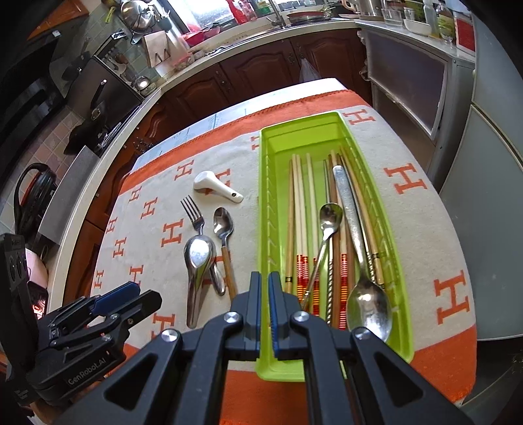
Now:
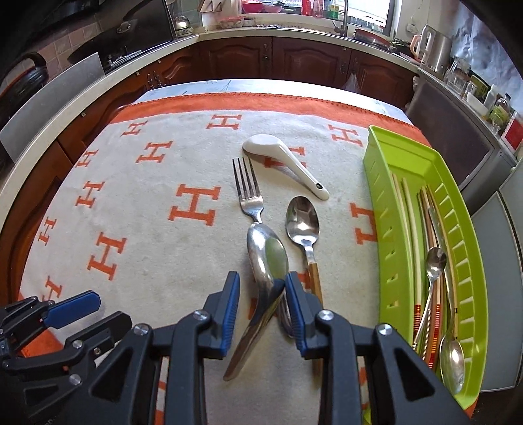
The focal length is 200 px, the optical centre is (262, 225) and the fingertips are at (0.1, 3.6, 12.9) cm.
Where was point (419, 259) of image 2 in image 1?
[315, 218]
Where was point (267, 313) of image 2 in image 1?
[196, 282]
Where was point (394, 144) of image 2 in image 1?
[287, 131]
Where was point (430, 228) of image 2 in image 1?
[333, 186]
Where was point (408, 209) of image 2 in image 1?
[308, 179]
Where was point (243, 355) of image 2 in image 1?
[192, 309]
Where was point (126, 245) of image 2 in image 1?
[143, 268]
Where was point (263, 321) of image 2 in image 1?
[196, 287]
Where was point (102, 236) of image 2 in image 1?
[131, 268]
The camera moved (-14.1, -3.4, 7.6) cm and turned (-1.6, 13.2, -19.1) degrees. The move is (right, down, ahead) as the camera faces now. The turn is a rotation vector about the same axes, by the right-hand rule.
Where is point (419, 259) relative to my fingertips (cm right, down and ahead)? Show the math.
In image 1: (315, 218)
Lens distortion: too large to triangulate
Estimated depth ≈ 14.6 cm
Right of the camera ≈ 15.1 cm
Down from the camera ≈ 3.3 cm
From the fingertips = (right, down, depth) − fingertips = (15.1, 3.3, 14.6) − (0.1, 3.6, 12.9) = (15.0, -0.3, 1.7) cm
Between the fingers? no
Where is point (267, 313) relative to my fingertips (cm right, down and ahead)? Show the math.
In image 1: (196, 282)
Lens distortion: small
Corrected for the turn = (196, 282) rotated by (1.6, -13.2, 19.1) degrees = (124, 247)
Disparity in x = 124 − 267 = -143 px
Pixels from centre = 124 − 262 = -138 px
Depth = (focal length × move right − pixels from centre × move ahead) ÷ disparity = (200 × (-14.1) − (-138) × 7.6) ÷ (-143) = (-2820 − (-1048.8)) ÷ (-143) = -1771.2 ÷ (-143) = 12.4 cm
Right of the camera ≈ 0.4 cm
Down from the camera ≈ 5.9 cm
From the fingertips = (right, down, depth) − fingertips = (0.4, 5.9, 12.4) − (0.1, 3.6, 12.9) = (0.3, 2.3, -0.5) cm
Between the fingers? no
